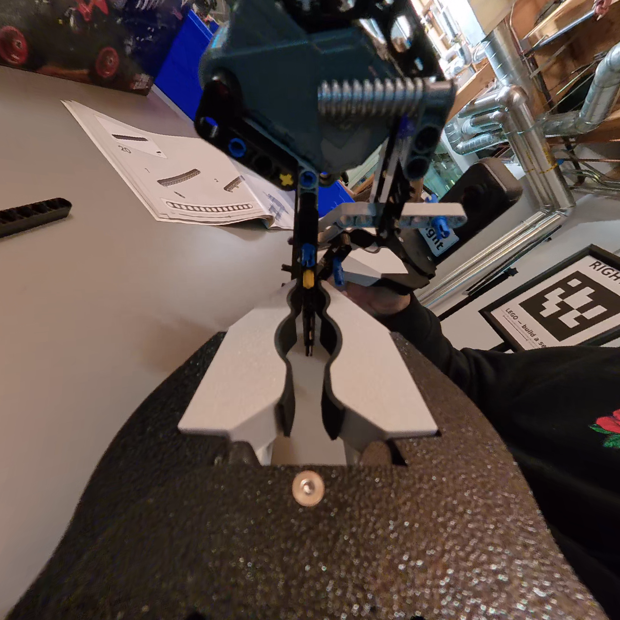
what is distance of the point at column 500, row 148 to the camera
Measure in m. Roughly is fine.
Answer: 4.01 m
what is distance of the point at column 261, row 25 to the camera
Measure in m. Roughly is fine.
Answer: 0.07 m
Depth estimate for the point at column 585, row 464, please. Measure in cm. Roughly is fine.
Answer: 23 cm
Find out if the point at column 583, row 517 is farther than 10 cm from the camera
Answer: Yes
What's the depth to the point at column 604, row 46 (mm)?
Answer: 2507 mm
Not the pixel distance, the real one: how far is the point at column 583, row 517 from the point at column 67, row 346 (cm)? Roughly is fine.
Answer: 37 cm
